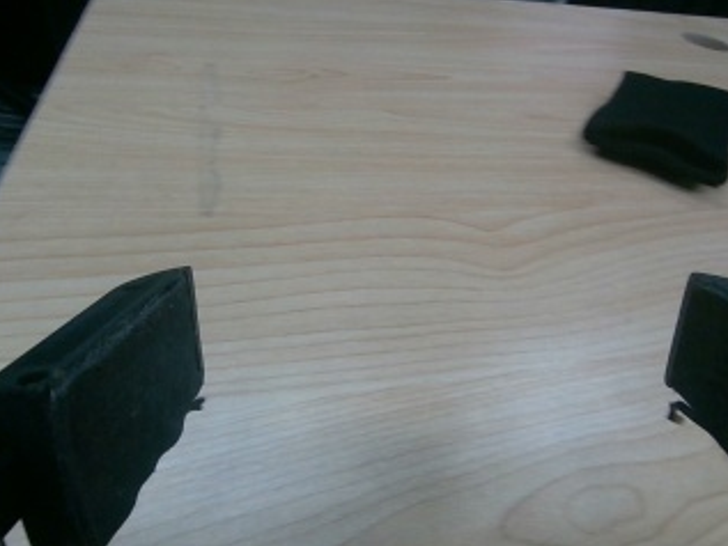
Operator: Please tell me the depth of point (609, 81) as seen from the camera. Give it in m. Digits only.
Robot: 0.374
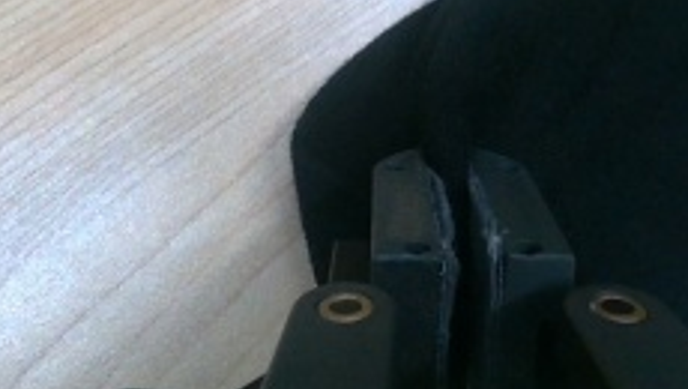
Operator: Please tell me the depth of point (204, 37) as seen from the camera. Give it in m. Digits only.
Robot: 0.126
